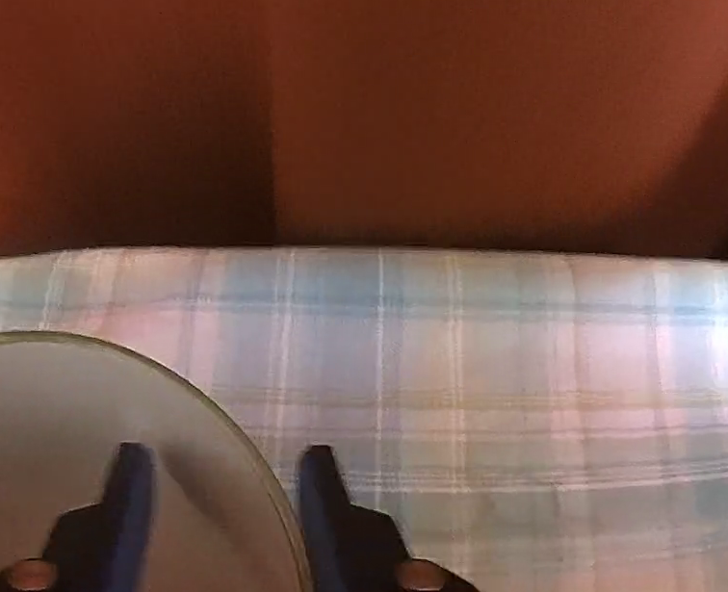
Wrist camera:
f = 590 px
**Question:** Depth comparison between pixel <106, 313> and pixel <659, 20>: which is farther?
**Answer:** pixel <106, 313>

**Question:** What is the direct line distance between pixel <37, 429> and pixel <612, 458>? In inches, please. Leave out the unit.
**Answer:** 6.7

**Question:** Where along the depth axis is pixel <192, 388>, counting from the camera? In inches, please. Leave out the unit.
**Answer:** 4.3

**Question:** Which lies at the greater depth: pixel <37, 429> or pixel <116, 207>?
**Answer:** pixel <116, 207>

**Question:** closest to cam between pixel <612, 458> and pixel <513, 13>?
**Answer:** pixel <513, 13>

